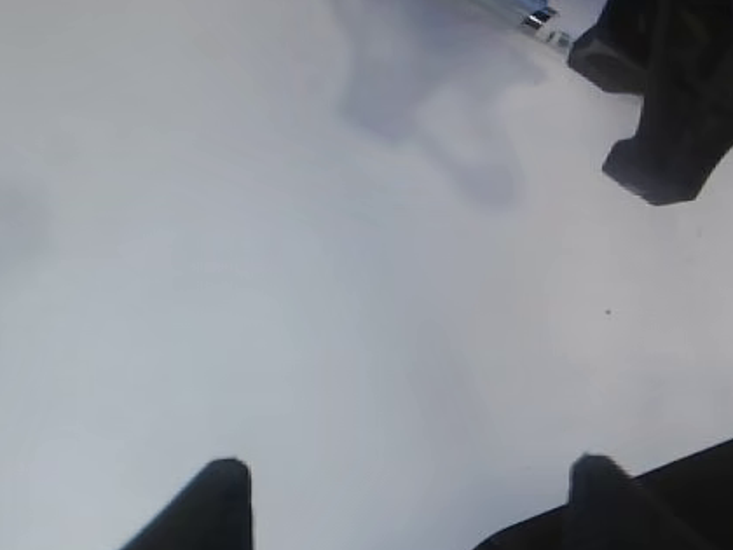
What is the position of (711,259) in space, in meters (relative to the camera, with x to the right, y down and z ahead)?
(0.142, -0.006, 0.350)

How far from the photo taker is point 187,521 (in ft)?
0.322

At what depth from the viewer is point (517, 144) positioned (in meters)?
0.339

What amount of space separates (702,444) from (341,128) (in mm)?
199

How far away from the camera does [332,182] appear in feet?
1.092

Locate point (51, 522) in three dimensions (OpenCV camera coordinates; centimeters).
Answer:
(-12.0, 9.4, 33.1)

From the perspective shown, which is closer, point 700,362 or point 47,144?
point 47,144

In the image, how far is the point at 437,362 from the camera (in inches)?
13.45

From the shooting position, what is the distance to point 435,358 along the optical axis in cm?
34.1

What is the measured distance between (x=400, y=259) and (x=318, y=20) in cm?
9.6

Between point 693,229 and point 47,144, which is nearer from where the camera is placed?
point 47,144

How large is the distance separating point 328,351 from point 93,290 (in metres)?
0.091

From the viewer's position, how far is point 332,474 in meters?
0.340

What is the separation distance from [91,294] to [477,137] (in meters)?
0.159

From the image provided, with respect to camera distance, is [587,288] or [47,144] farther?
[587,288]

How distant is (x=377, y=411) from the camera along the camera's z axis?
340 mm

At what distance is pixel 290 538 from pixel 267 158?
0.492 feet

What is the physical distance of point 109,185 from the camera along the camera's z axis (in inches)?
12.79

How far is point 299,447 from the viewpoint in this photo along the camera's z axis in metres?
0.338

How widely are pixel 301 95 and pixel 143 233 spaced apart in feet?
0.259

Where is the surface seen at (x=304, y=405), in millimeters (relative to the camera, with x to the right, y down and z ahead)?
(-24, 52, 337)
